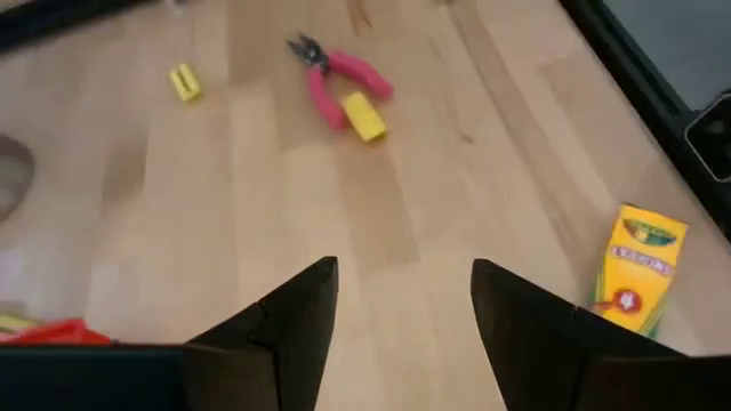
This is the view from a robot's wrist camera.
With respect to the gripper tips, the lateral displacement of the yellow stub @ (363, 114) is 1.6 cm to the left.
The gripper's remaining advance to be level with the yellow stub @ (363, 114) is 23.2 cm.
In the camera picture, the jaws need to travel toward the yellow stub @ (363, 114) by going up.
